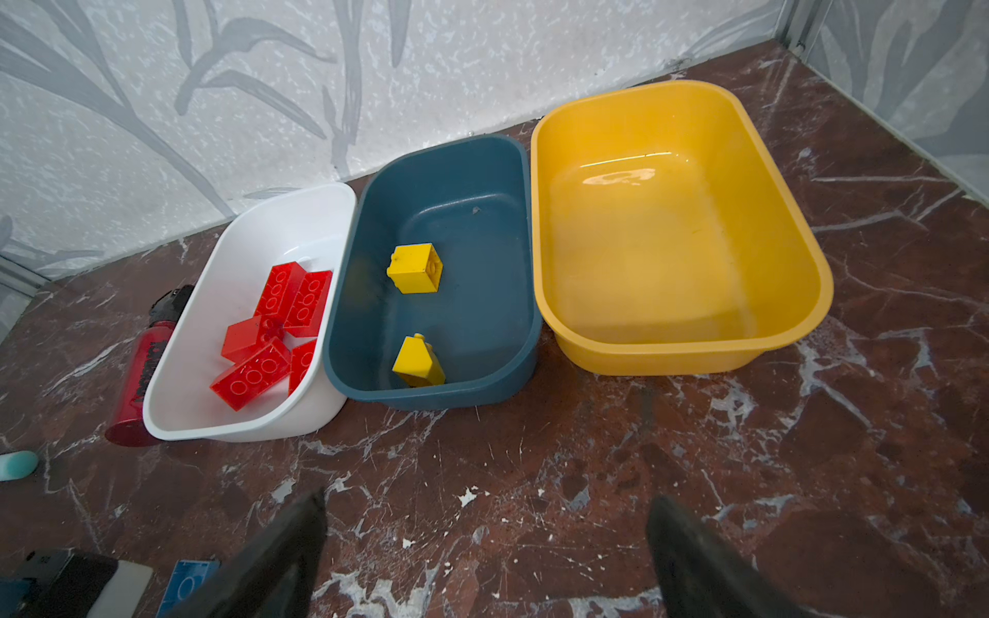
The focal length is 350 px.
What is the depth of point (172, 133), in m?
0.457
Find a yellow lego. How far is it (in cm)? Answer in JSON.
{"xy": [417, 267], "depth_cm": 32.0}
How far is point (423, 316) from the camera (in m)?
0.330
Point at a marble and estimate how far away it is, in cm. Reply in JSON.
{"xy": [822, 451], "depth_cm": 20.7}
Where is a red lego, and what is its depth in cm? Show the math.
Position in the image: (304, 320)
Edges: (299, 337), (314, 272)
Span in pixels = √((314 - 299)² + (337 - 272)²) = 67 px
True span ≈ 6.8 cm
Distance from the camera = focal length · true span / span in pixels = 350 · 6.8 / 67 = 35.5 cm
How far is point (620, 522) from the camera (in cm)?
21.5
